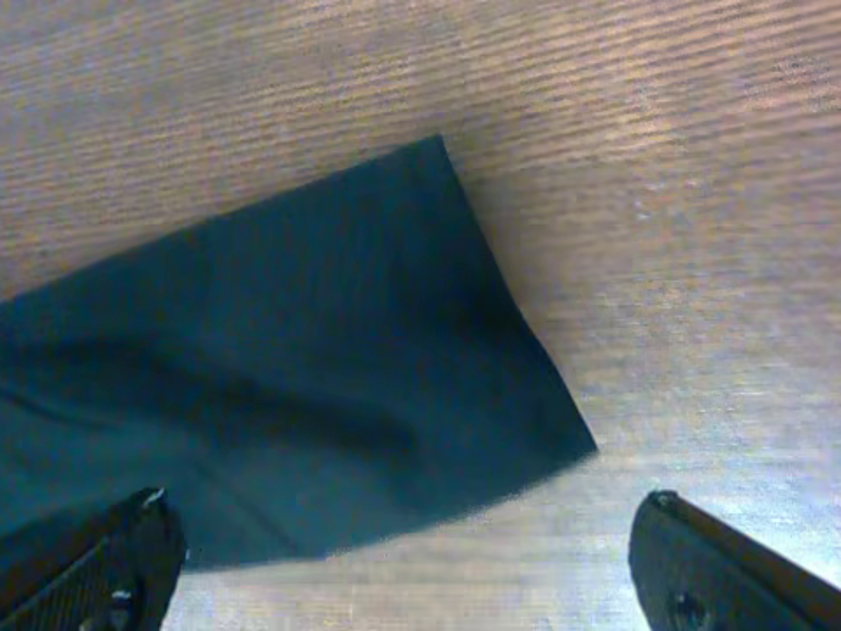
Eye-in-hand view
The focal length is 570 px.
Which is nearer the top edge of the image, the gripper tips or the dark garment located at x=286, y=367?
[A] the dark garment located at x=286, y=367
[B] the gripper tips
[A]

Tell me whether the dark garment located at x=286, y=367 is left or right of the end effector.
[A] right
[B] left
[B]

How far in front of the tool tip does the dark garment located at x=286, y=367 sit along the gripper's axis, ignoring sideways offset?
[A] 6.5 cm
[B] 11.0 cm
[A]

